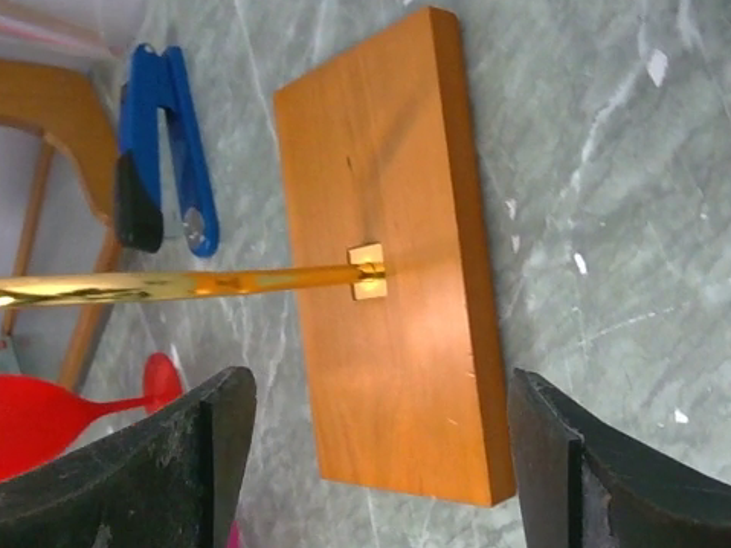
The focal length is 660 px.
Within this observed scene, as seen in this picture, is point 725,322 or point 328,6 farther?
point 328,6

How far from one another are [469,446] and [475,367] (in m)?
0.034

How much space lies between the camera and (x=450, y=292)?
27.9 cm

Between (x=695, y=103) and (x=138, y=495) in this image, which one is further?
(x=695, y=103)

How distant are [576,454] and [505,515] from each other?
21.8cm

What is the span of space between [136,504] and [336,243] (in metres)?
0.253

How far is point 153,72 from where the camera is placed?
0.474 metres

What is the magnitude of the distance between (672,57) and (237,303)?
0.314 meters

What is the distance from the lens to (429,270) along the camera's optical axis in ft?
0.944

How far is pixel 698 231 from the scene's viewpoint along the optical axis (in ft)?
0.720

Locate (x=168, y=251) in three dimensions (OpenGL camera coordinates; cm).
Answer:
(-15.2, 1.7, -52.6)

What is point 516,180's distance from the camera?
0.901ft

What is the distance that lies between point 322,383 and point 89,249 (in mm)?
394

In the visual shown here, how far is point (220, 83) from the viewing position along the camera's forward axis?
0.450 m

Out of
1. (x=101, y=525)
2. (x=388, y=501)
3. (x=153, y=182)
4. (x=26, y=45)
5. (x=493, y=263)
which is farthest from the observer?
(x=26, y=45)

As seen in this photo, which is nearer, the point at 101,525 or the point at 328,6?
the point at 101,525

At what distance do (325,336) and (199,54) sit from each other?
239 millimetres

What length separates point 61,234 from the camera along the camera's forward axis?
0.710 metres

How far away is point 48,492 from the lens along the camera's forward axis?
0.270 feet

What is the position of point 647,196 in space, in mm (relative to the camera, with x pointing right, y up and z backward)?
(101, 28, -232)

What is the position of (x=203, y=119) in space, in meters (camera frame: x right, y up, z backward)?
(-0.111, 0.106, -0.470)

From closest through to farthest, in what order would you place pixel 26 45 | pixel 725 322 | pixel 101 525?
pixel 101 525 < pixel 725 322 < pixel 26 45

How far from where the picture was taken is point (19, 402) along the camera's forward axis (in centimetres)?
46.5
